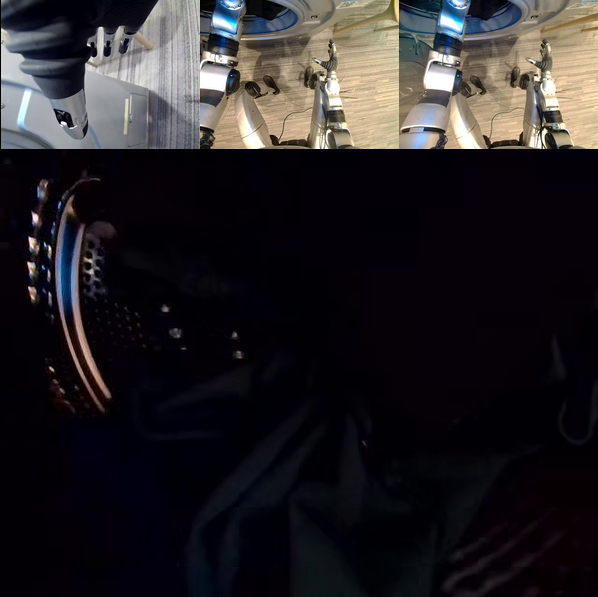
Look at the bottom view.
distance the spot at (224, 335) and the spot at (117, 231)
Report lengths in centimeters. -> 5.2 cm
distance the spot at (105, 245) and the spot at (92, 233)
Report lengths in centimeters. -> 0.5 cm
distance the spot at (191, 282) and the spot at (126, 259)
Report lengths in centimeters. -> 2.4 cm
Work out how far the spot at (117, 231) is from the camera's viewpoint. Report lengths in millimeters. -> 103 mm
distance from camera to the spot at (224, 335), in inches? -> 4.5 in
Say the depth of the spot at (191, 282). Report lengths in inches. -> 4.3 in
